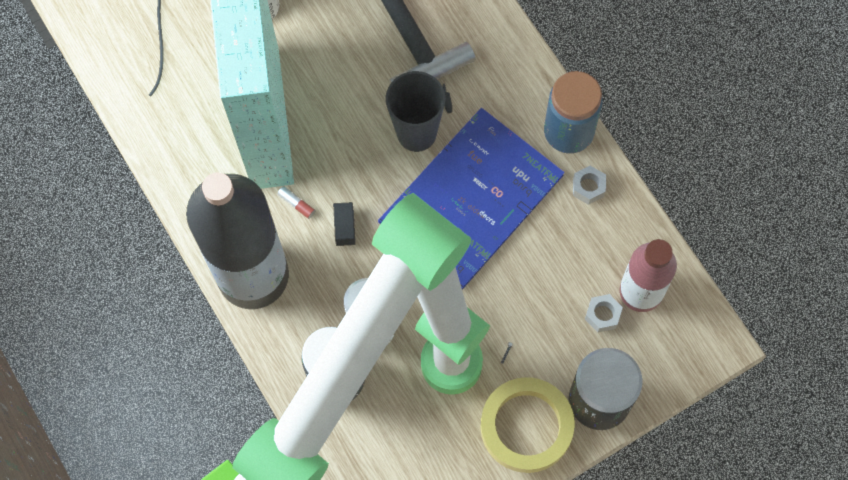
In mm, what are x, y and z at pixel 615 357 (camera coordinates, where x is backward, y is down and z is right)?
(-1687, 131, 214)

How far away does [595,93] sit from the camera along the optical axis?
1777 mm

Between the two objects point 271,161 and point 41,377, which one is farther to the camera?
point 41,377

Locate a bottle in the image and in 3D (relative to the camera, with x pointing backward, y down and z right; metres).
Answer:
(238,239), at (-1.595, -0.001, -0.196)

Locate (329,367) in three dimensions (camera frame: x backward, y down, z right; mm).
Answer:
(-1245, 105, -78)

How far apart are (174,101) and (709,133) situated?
1.034 m

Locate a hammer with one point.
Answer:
(422, 46)

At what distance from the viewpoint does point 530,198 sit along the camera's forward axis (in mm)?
1852

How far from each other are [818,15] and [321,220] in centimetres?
118.0

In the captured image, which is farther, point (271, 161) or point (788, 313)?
point (788, 313)

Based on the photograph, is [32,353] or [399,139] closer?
[399,139]

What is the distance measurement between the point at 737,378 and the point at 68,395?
107.8cm

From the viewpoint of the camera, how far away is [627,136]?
8.411ft

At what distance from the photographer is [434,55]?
1.904 metres

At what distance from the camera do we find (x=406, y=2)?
1.949 meters

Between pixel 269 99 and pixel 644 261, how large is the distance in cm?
45.5

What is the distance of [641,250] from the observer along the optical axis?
1.710 metres

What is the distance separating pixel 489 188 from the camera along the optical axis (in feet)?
6.092

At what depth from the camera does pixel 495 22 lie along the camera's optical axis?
6.362ft
